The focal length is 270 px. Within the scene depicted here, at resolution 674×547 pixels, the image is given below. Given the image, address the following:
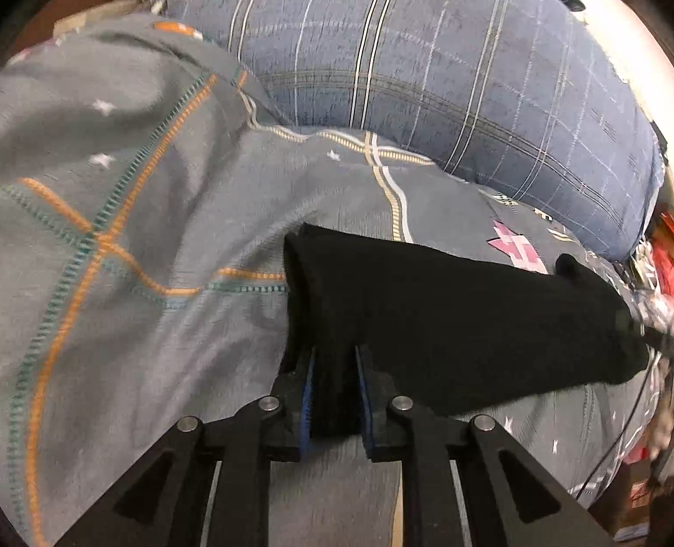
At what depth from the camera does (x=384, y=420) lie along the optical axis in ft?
0.237

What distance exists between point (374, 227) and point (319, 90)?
9.13 inches

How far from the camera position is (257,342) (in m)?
0.132

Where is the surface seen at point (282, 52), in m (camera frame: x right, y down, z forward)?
(-0.070, -0.288, 0.255)

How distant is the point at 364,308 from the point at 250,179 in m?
0.151

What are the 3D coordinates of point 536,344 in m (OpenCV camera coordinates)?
(0.169, 0.059, 0.174)

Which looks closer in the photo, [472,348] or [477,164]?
[472,348]

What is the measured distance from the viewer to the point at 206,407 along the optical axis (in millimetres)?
104

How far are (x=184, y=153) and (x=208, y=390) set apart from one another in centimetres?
16.6

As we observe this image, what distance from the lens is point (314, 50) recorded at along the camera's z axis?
0.844ft

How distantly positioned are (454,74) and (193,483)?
1.524 feet

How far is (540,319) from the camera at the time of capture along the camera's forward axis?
187mm

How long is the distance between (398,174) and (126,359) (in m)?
0.302

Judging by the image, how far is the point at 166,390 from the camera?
0.325 feet

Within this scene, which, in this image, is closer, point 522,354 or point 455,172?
point 522,354

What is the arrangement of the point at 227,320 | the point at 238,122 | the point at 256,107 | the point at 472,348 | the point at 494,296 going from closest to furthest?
1. the point at 227,320
2. the point at 472,348
3. the point at 494,296
4. the point at 238,122
5. the point at 256,107

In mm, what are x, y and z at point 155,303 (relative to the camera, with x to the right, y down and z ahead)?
(-101, 16, 124)

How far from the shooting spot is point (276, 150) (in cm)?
25.4

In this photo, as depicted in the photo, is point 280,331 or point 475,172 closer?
point 280,331

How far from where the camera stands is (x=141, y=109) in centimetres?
11.9

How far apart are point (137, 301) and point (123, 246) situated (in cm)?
3.1

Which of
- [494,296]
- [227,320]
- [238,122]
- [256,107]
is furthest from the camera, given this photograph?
[256,107]

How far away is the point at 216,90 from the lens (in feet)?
0.620
